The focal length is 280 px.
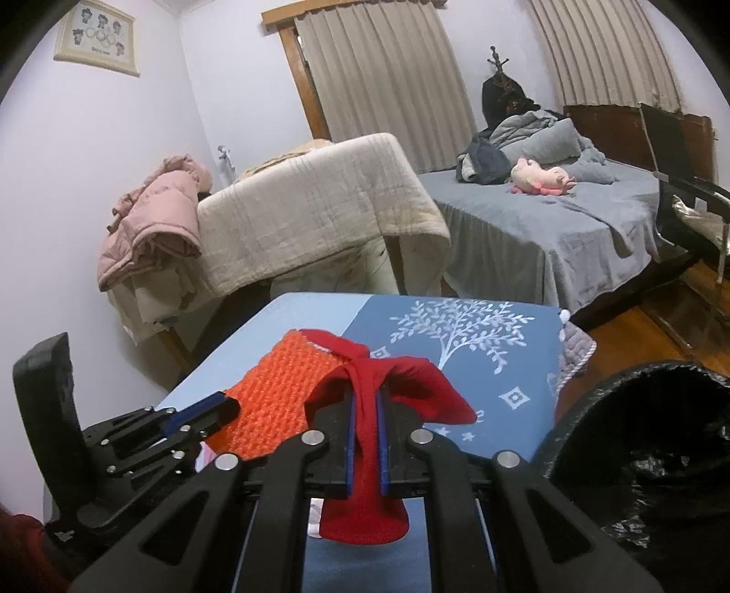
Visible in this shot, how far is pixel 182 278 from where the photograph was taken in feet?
2.20

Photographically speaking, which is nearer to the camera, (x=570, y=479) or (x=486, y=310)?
(x=570, y=479)

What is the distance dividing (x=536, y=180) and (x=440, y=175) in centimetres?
107.5

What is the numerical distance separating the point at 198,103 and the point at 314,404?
3076 mm

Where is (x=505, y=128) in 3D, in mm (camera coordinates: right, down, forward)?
(881, -1145, 1316)

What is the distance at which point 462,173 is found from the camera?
1.49 meters

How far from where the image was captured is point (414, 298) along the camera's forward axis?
18.38 inches

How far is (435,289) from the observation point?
78.1 centimetres

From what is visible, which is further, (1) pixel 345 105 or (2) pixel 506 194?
(1) pixel 345 105

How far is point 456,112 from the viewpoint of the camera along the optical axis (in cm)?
219.3

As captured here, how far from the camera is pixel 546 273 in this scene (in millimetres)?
646

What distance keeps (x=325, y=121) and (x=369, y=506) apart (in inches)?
109.66

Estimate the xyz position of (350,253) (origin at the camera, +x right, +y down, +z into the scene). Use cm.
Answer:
(-11.5, -45.5, 220.2)

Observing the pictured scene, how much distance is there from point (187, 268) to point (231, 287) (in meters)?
0.15

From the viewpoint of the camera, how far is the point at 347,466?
0.232 ft

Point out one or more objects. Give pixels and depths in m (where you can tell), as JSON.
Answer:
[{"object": "red cloth", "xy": [365, 515], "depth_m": 0.088}, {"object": "black trash bag", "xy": [639, 456]}]

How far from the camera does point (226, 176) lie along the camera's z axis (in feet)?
7.11

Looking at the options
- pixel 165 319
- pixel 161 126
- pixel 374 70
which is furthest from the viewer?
pixel 374 70
